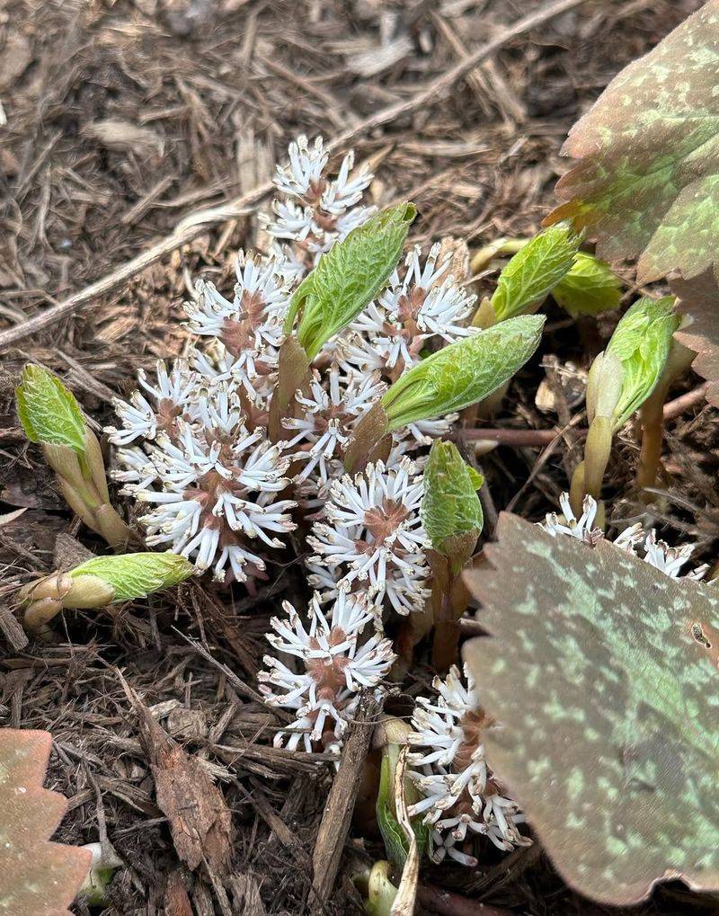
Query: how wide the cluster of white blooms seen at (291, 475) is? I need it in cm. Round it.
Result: 7cm
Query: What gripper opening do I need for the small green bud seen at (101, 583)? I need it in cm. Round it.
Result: 1cm
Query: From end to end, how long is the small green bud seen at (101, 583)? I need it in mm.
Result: 37mm
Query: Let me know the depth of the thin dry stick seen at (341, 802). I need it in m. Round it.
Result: 0.30m
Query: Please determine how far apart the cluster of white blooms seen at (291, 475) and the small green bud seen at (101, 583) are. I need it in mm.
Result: 53mm
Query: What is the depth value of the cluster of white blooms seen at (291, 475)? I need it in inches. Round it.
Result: 13in
